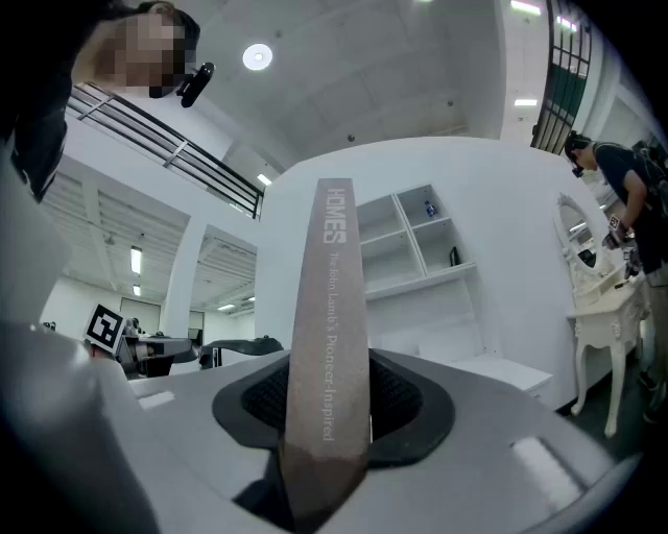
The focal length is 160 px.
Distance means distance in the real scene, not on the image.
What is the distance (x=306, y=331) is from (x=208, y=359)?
1.58 metres

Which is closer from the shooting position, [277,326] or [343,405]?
[343,405]

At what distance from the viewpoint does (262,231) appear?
2.32 metres

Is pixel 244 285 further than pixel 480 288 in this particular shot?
Yes

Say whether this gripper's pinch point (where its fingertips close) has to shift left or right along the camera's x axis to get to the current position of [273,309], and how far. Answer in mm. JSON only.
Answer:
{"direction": "left", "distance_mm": 692}

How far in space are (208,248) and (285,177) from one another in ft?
5.98

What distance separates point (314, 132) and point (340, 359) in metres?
4.72

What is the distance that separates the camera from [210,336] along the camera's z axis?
5126 millimetres

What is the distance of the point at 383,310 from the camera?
1128 mm

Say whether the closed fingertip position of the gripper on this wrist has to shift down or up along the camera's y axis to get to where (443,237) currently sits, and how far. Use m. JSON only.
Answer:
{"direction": "up", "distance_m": 0.288}

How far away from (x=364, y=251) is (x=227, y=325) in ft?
22.79

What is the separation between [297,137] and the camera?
3.26 meters

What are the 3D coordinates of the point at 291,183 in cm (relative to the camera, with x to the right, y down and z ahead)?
(-70.4, -141.1, 238.7)

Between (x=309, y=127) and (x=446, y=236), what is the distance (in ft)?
13.45

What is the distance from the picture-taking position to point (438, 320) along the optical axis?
37.42 inches

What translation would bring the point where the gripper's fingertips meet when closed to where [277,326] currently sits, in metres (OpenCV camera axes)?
(-0.628, 0.608, 1.534)

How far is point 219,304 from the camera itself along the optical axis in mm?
4754

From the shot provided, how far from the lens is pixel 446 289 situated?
985 mm

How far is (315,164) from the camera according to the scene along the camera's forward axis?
2269 millimetres

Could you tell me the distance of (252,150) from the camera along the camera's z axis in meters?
2.91

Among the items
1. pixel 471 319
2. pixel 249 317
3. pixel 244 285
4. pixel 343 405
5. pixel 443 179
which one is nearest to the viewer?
pixel 343 405

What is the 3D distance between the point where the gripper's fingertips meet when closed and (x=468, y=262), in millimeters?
1038

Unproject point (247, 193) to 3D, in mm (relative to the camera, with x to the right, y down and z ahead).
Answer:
(-1564, -1352, 2498)

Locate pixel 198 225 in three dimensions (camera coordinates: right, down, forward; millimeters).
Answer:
(-1575, -490, 1472)

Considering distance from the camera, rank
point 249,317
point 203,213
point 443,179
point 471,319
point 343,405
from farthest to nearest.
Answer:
point 249,317 > point 203,213 > point 443,179 > point 471,319 > point 343,405

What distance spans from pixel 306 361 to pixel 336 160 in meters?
2.55

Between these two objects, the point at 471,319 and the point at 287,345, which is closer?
the point at 471,319
